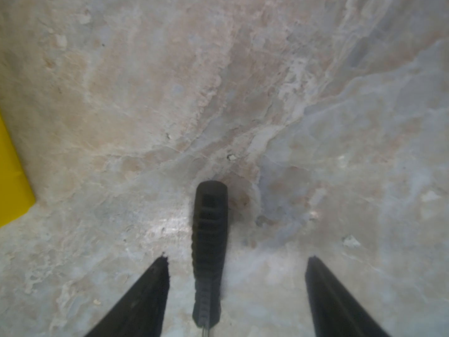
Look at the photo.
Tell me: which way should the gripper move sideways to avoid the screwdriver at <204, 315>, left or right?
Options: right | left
right
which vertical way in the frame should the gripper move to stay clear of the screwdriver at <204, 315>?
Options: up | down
up
